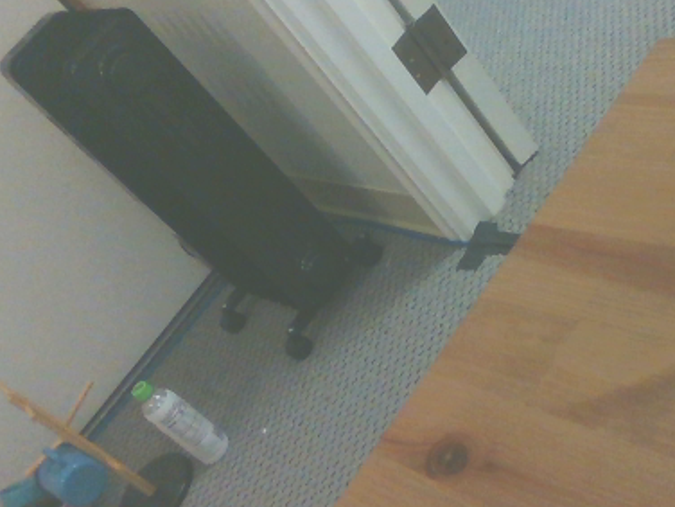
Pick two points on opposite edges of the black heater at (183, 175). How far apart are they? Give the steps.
True size ≈ 66.4 cm
Endpoints: (32, 31), (320, 304)
Size in pixels = √((320 − 32)² + (304 − 31)²) = 397 px
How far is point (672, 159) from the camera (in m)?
0.527
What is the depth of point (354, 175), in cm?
200.7
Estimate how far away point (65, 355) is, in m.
2.161
